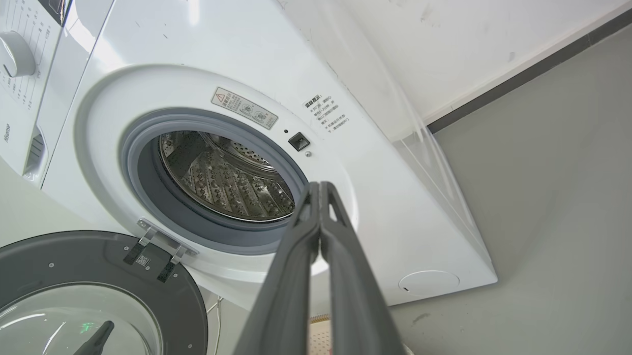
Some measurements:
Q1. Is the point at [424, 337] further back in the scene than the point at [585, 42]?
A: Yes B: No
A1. B

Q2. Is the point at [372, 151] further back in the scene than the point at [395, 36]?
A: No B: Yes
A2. A

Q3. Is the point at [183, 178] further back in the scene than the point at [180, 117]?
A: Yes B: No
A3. A

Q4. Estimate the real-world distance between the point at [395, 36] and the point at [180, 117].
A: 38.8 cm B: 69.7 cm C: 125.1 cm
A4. B

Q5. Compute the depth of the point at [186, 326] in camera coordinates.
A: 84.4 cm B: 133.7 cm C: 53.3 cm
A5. C

